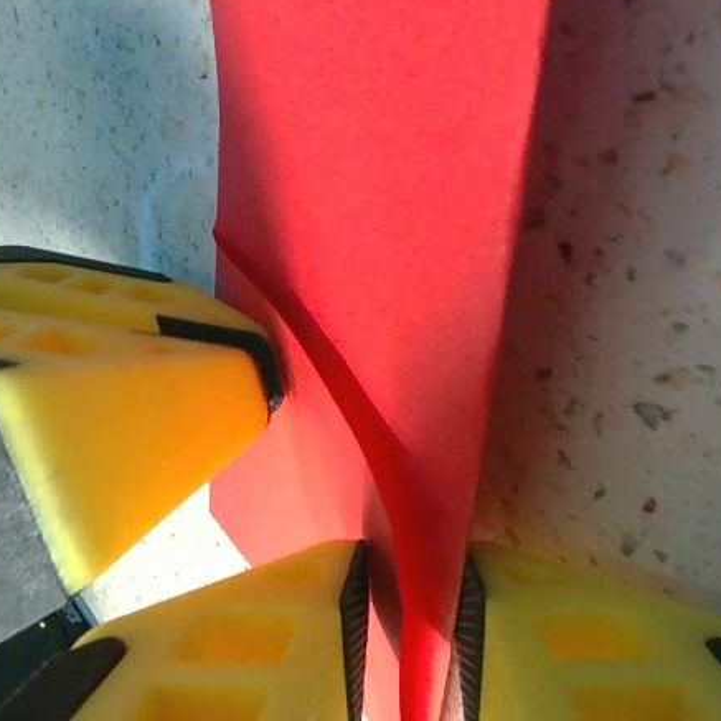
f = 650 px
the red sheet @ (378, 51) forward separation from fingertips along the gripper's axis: 2.7 cm
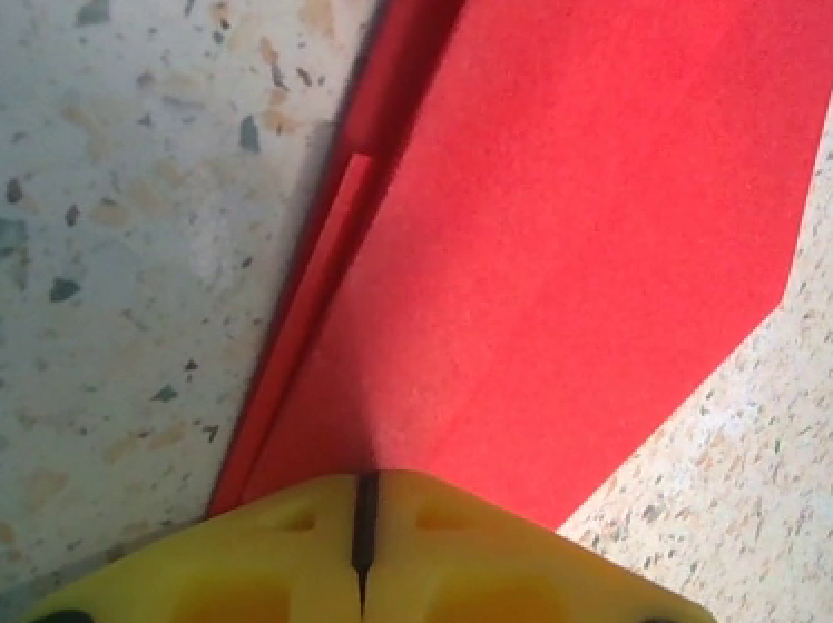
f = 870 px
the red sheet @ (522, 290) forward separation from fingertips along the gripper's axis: 1.7 cm
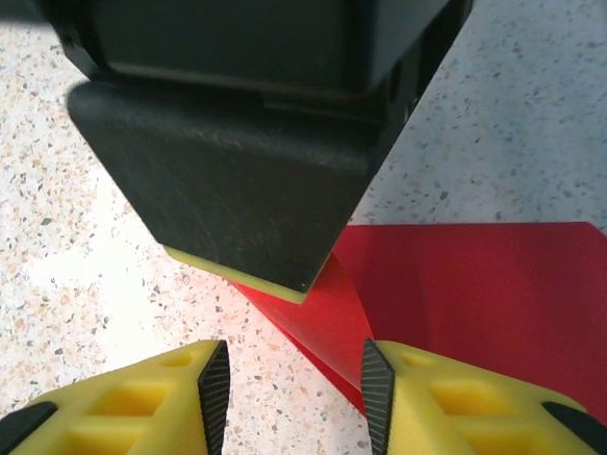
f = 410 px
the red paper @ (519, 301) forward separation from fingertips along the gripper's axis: 7.1 cm
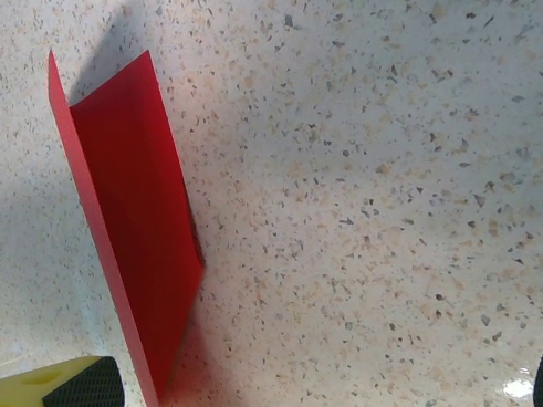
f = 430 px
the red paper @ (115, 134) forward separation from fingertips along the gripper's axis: 14.6 cm
